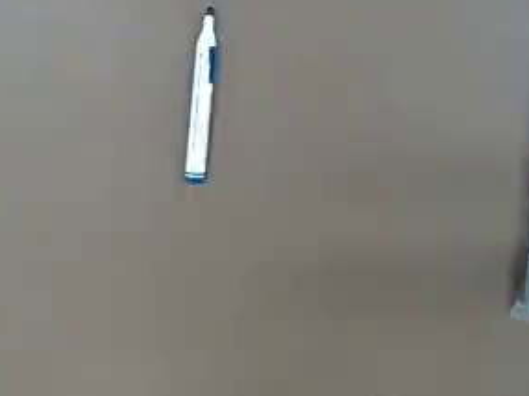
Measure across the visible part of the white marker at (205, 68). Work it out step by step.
Real span ≈ 13.7 cm
Edge pixels: (194, 182), (211, 7)
Span in pixels = √((211 − 194)² + (182 − 7)²) = 176 px
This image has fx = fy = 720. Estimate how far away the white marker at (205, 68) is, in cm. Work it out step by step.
Distance = focal length × real span ÷ span in pixels = 720 × 13.7 ÷ 176 = 56.0 cm
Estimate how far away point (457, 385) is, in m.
0.60
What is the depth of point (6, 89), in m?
0.57
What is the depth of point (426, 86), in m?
0.56
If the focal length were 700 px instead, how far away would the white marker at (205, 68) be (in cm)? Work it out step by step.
Distance = focal length × real span ÷ span in pixels = 700 × 13.7 ÷ 176 = 54.5 cm
